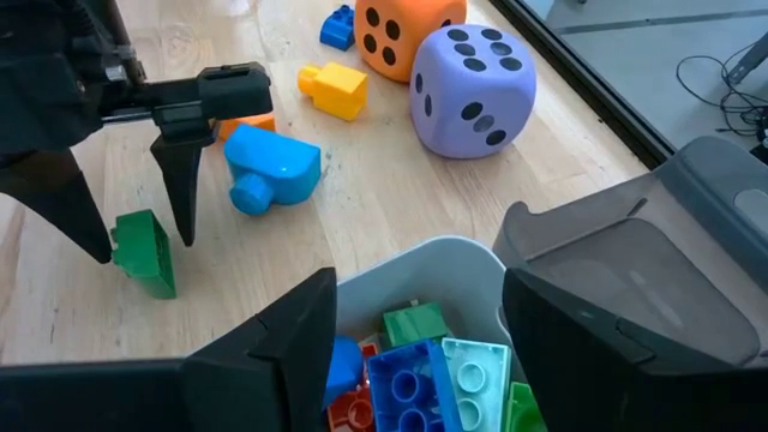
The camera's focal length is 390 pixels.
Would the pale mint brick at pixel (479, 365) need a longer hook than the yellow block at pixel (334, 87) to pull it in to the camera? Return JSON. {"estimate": "no"}
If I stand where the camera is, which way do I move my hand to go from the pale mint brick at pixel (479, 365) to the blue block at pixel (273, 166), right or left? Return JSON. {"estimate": "left"}
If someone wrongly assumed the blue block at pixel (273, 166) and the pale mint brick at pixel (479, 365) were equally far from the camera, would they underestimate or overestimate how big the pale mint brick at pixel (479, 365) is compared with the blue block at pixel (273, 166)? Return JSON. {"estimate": "overestimate"}
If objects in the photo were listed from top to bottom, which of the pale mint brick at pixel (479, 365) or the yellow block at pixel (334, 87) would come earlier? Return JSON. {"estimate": "the yellow block"}
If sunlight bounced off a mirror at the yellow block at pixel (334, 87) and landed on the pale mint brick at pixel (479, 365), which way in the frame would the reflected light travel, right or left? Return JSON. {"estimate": "right"}
